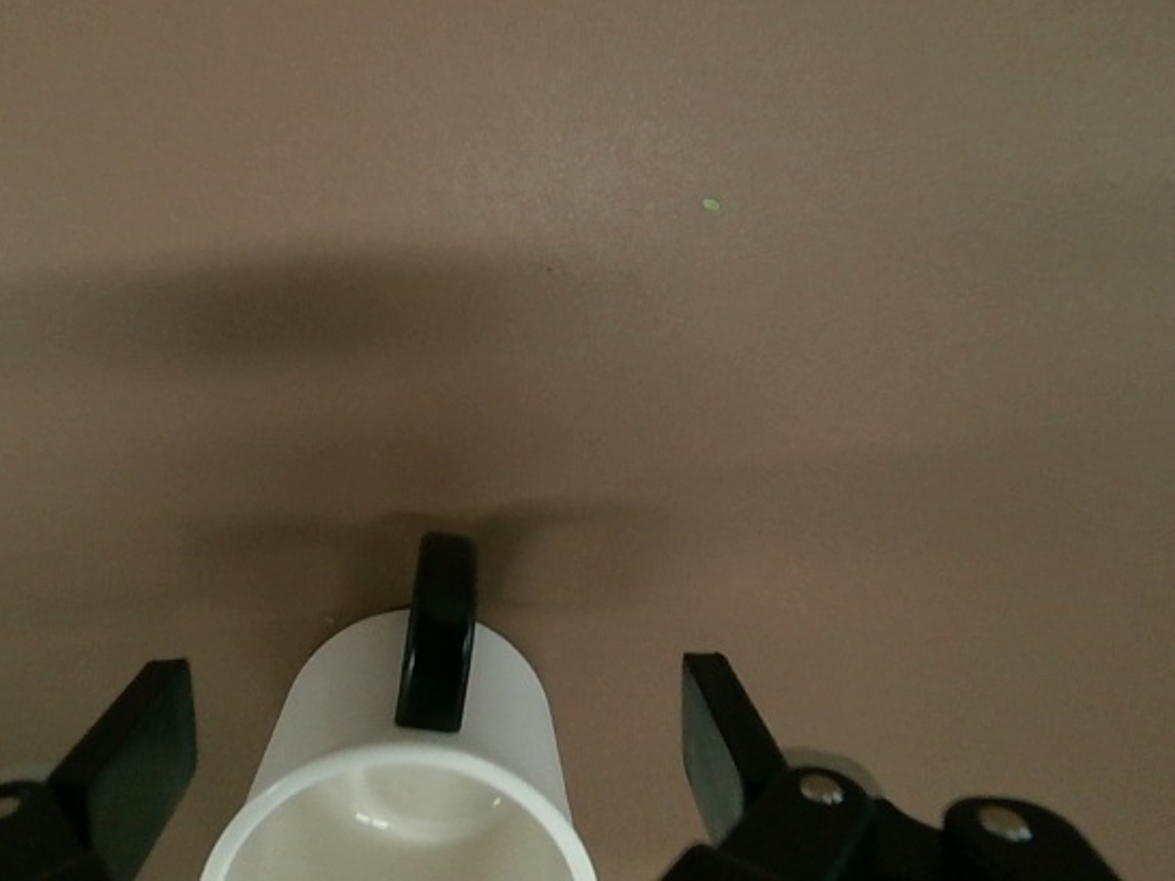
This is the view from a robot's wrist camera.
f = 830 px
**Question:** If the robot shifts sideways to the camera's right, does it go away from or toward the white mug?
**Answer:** Away from

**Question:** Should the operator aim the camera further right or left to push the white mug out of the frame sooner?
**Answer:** Right

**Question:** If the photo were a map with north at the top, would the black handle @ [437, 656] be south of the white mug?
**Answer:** No

